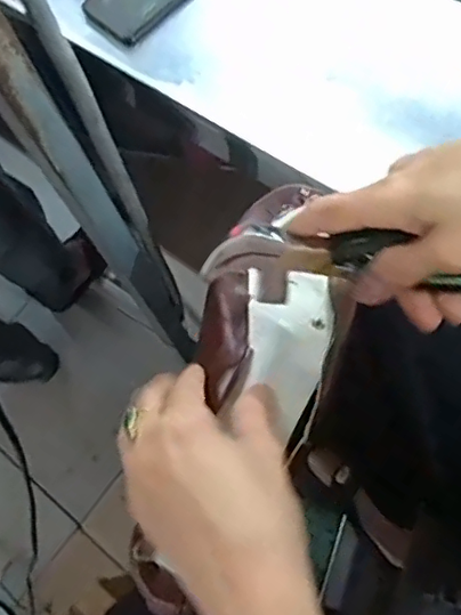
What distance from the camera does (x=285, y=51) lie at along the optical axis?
2.038 feet

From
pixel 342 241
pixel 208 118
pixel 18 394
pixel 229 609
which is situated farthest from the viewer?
pixel 18 394

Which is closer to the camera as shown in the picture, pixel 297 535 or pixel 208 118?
pixel 297 535

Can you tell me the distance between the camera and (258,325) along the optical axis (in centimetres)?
38.7

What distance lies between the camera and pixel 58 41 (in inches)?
17.17

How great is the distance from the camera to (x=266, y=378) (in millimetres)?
375

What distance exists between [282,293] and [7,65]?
0.754 feet

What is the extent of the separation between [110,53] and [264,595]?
53.0 centimetres

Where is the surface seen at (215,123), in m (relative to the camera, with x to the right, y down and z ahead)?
(-0.014, -0.170, 0.595)

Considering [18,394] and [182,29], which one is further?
[18,394]

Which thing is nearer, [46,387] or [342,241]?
[342,241]

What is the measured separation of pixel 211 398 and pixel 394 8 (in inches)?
17.54

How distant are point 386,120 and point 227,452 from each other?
0.39 metres

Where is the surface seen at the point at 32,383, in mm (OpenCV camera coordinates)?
(-393, 150, 1315)

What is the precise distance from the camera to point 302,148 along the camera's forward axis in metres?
0.57

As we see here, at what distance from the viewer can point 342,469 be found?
0.82m

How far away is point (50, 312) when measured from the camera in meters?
1.38

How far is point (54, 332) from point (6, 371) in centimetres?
13.4

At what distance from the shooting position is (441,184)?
28.5cm

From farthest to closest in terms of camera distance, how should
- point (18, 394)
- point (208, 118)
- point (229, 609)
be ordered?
point (18, 394) > point (208, 118) > point (229, 609)

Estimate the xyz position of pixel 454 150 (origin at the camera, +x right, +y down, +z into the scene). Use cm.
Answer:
(10.1, -7.1, 29.1)

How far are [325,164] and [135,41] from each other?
24.2 centimetres

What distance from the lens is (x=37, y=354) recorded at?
1337mm
